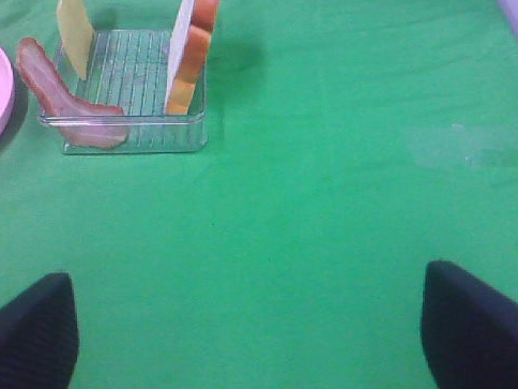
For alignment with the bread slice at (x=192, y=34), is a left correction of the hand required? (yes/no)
yes

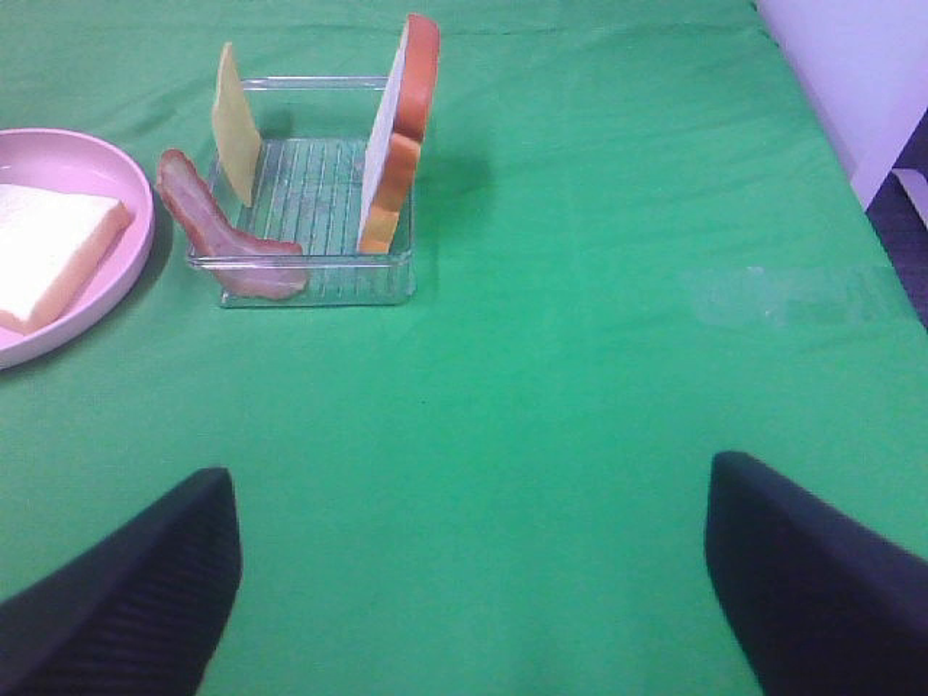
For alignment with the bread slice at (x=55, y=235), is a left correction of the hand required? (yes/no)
yes

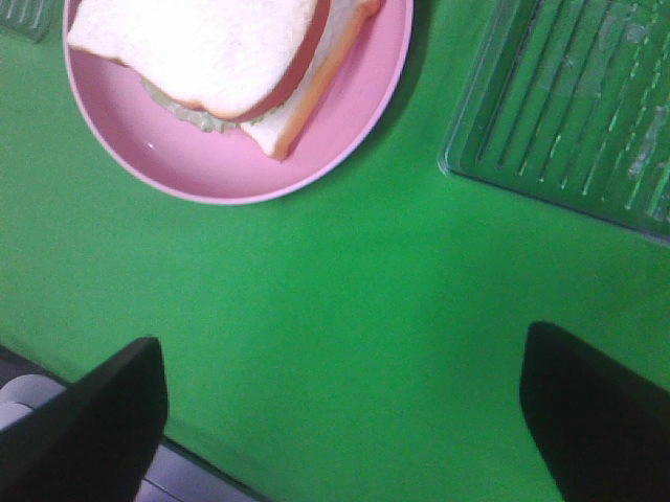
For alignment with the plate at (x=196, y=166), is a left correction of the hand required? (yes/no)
yes

